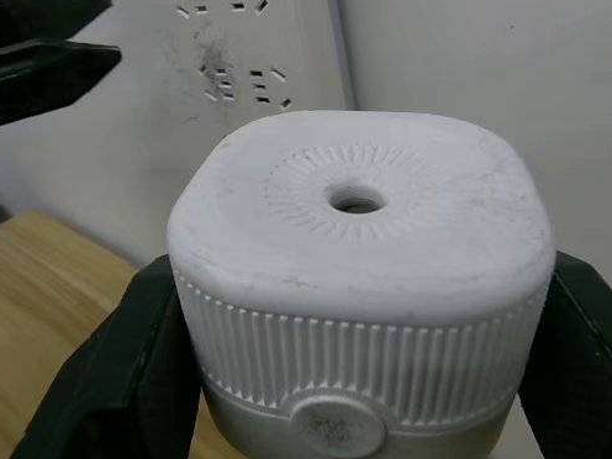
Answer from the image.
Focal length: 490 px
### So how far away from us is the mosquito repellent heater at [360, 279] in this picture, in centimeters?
I'd say 5.8 centimeters.

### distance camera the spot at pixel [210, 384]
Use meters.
It's 0.076 meters away.

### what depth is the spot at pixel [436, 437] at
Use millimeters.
Around 68 millimeters.

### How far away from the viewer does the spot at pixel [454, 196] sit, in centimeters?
It's 7.3 centimeters away.

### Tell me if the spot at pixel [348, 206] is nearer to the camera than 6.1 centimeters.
no

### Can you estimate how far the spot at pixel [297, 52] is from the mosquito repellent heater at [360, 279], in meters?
Straight line: 0.174 meters.

